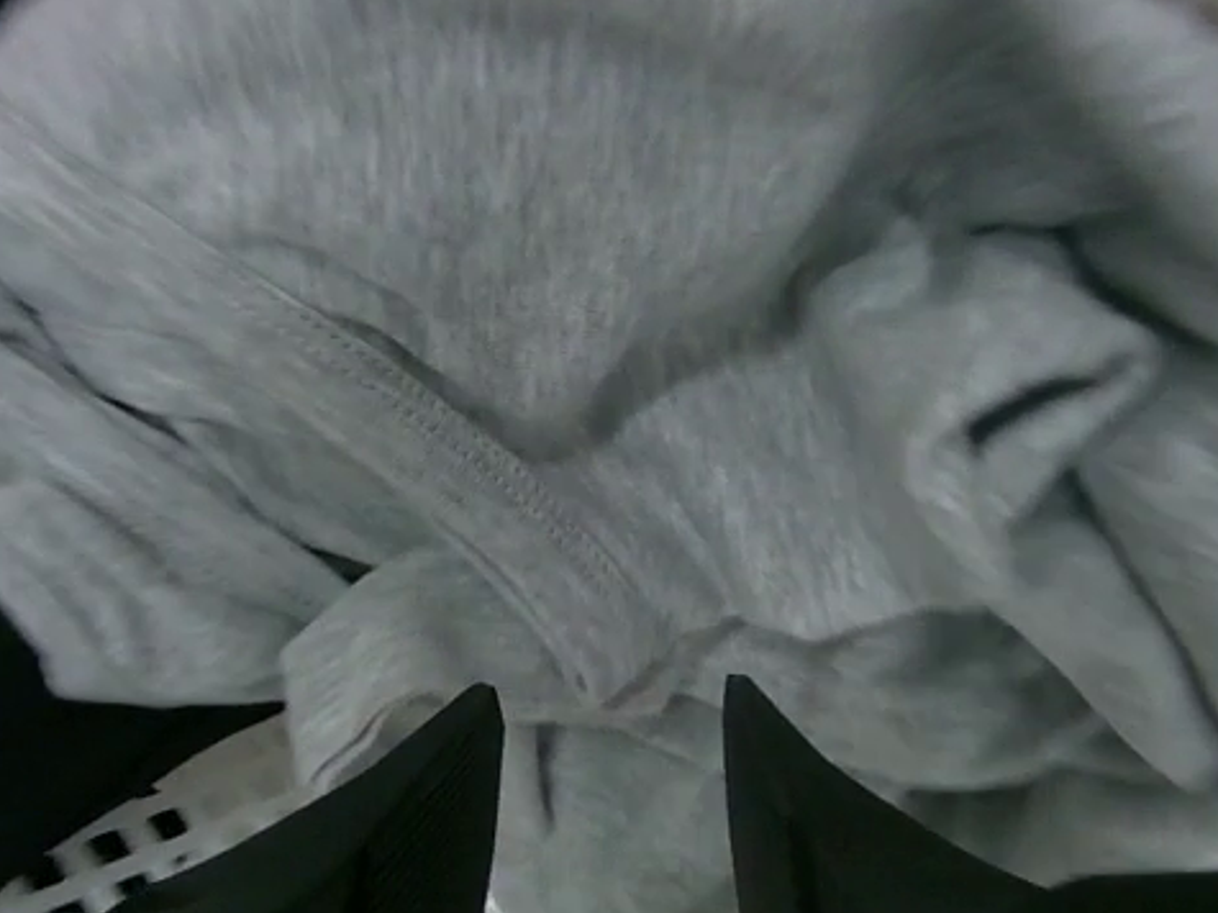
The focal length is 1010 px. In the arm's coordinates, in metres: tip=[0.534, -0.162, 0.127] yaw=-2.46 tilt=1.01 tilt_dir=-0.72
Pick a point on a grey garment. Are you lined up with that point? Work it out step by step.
Grey garment: at (988, 391)
Going straight down, the gripper lands at: (684, 701)
Gap right in the image ≈ 0.055 m
Gap up in the image ≈ 0.041 m
Image right, in the arm's axes = (cos(yaw), sin(yaw)) = (cos(-2.46), sin(-2.46)) = (-0.777, -0.630)
Image up, in the arm's axes = (-sin(yaw), cos(yaw)) = (0.630, -0.777)
Move = gap right * image right + gap up * image up = 0.055 * (-0.777, -0.630) + 0.041 * (0.630, -0.777) = (-0.017, -0.067) m
Goal = tip + move = (0.534, -0.162) + (-0.017, -0.067) = (0.517, -0.229) m
Distance to move = sqrt((-0.017)^2 + (-0.067)^2) = 0.069 m
Lined up (within 0.02 m)? 0.069 >= 0.02, so no
